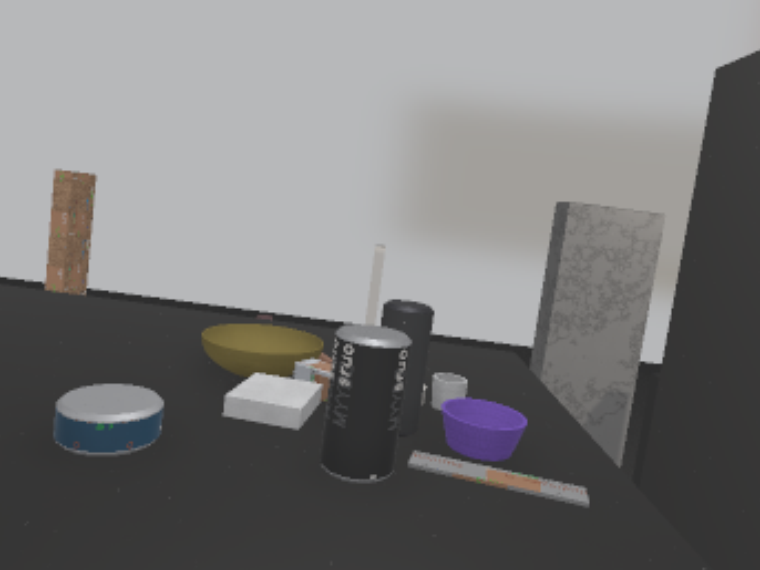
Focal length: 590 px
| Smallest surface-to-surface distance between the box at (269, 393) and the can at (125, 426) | 7 centimetres |
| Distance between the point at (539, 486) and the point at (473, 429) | 8 centimetres |
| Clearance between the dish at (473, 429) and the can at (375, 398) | 7 centimetres |
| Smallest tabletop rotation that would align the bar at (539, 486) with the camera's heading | 78° |
